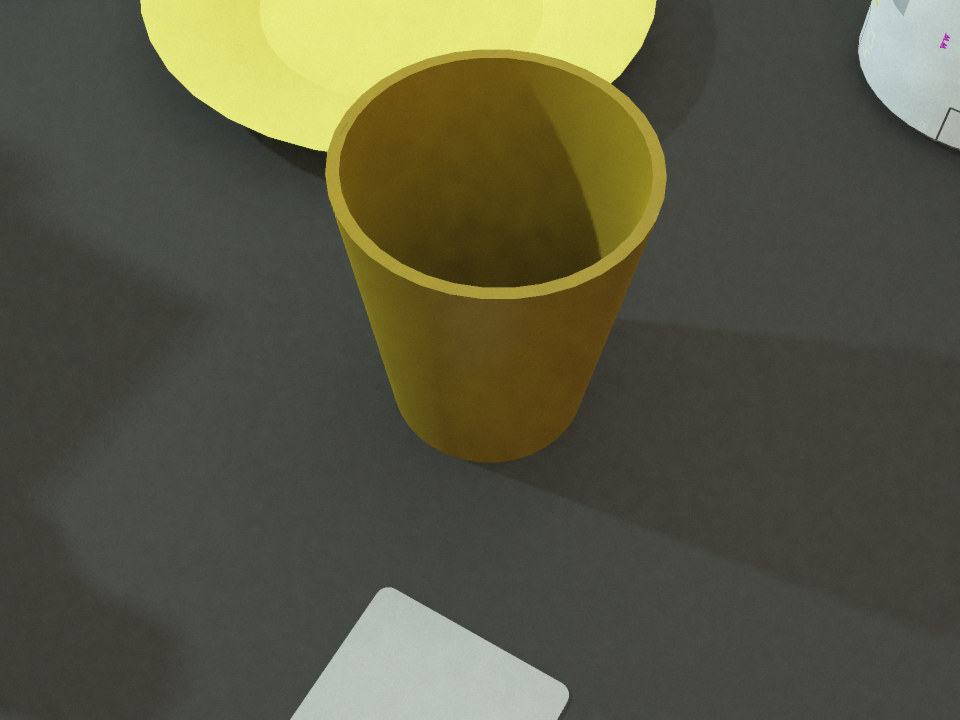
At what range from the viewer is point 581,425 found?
1.105 feet

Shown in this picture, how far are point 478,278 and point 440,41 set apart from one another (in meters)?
0.113

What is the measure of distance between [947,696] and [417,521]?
13.7 centimetres

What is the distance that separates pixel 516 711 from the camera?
0.953 feet

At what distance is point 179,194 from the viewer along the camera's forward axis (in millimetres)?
383

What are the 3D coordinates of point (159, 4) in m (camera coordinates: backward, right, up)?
(-0.409, -0.107, 0.119)

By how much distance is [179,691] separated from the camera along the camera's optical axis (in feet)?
0.960

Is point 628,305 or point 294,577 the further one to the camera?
point 628,305

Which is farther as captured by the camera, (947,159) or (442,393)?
(947,159)

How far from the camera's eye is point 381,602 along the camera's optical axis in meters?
0.306

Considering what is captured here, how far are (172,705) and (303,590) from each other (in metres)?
0.041

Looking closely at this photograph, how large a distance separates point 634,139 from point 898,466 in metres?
0.121

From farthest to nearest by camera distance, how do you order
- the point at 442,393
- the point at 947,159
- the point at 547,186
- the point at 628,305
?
1. the point at 947,159
2. the point at 628,305
3. the point at 547,186
4. the point at 442,393

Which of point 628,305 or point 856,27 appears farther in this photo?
point 856,27

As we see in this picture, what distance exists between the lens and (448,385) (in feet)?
0.958

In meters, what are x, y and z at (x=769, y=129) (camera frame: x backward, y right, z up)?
(-0.403, 0.095, 0.076)

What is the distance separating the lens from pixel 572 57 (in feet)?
1.326

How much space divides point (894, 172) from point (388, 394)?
0.180 metres

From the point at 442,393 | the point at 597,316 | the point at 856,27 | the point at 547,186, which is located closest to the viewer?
the point at 597,316

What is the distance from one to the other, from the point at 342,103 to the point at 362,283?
0.136 m

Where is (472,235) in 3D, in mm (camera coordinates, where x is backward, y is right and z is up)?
(-335, -2, 34)

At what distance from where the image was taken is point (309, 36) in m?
0.420

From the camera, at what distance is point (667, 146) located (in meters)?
0.398
